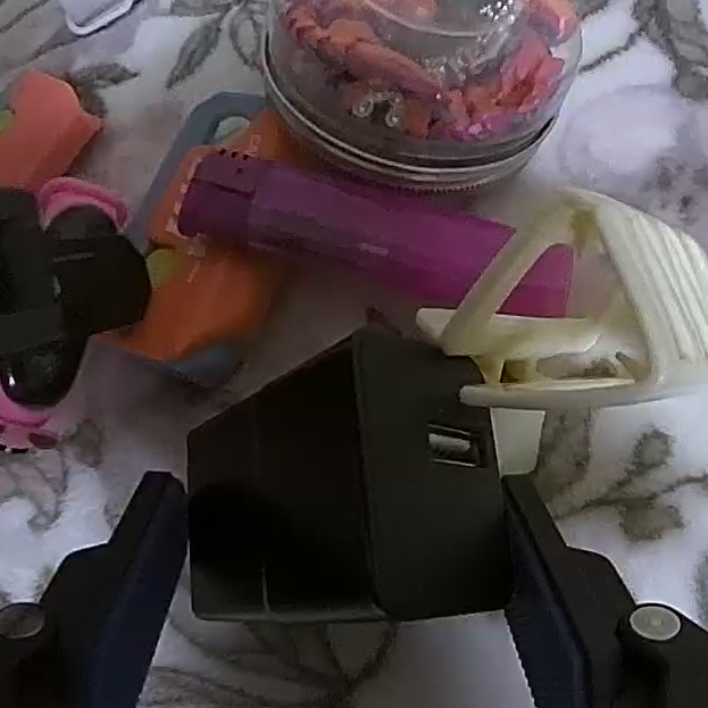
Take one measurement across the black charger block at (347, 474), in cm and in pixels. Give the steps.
Actual size ≈ 3.9 cm
Endpoints: (344, 339), (351, 620)
Apparent size = √((351 − 344)² + (620 − 339)²) = 281 px
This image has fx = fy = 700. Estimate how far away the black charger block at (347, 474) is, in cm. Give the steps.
Distance from the camera = focal length × actual size / apparent size = 700 × 3.9 / 281 = 9.7 cm
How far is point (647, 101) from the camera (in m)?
0.15
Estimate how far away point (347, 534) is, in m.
0.09
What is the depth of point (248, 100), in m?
0.16
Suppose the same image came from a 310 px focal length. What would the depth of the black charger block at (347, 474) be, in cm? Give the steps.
Distance from the camera = focal length × actual size / apparent size = 310 × 3.9 / 281 = 4.3 cm
